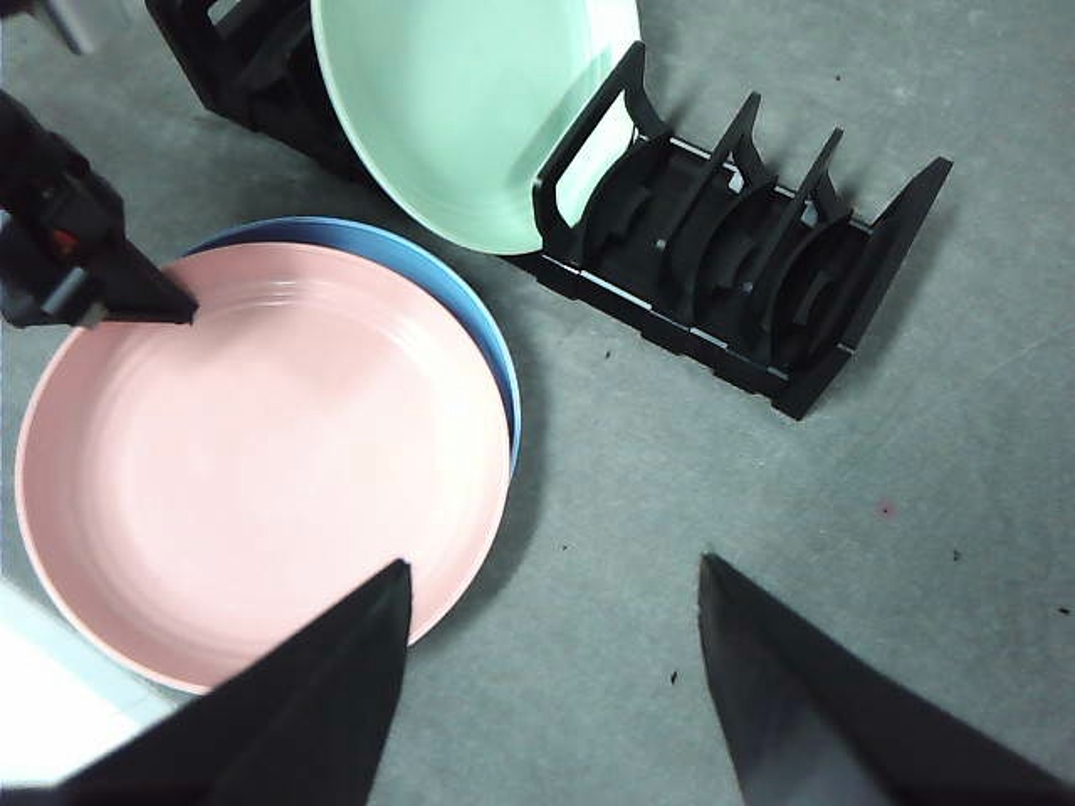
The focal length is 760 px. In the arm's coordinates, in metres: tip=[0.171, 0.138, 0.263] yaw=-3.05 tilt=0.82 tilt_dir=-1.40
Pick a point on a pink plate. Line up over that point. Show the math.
Pink plate: pixel (225, 471)
Where the gripper would land: (587, 698)
Gap right in the image ≈ -0.175 m
Gap up in the image ≈ 0.100 m
Image right, in the arm's axes = (cos(yaw), sin(yaw)) = (cos(-3.05), sin(-3.05)) = (-0.996, -0.091)
Image up, in the arm's axes = (-sin(yaw), cos(yaw)) = (0.091, -0.996)
Move = gap right · image right + gap up · image up = -0.175 · (-0.996, -0.091) + 0.100 · (0.091, -0.996) = (0.183, -0.084) m
Goal = tip + move = (0.171, 0.138) + (0.183, -0.084) = (0.354, 0.054) m
Length of the move = √(0.183² + (-0.084)²) = 0.201 m
Lined up before the move (within 0.02 m)? 0.201 ≥ 0.02, so no
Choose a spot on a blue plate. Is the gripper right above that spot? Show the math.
Blue plate: pixel (367, 242)
Where the gripper would land: (587, 698)
Gap right in the image ≈ -0.112 m
Gap up in the image ≈ 0.217 m
Image right, in the arm's axes = (cos(yaw), sin(yaw)) = (cos(-3.05), sin(-3.05)) = (-0.996, -0.091)
Image up, in the arm's axes = (-sin(yaw), cos(yaw)) = (0.091, -0.996)
Move = gap right · image right + gap up · image up = -0.112 · (-0.996, -0.091) + 0.217 · (0.091, -0.996) = (0.131, -0.206) m
Goal = tip + move = (0.171, 0.138) + (0.131, -0.206) = (0.302, -0.068) m
Length of the move = √(0.131² + (-0.206)²) = 0.244 m
Lined up (within 0.02 m)? 0.244 ≥ 0.02, so no
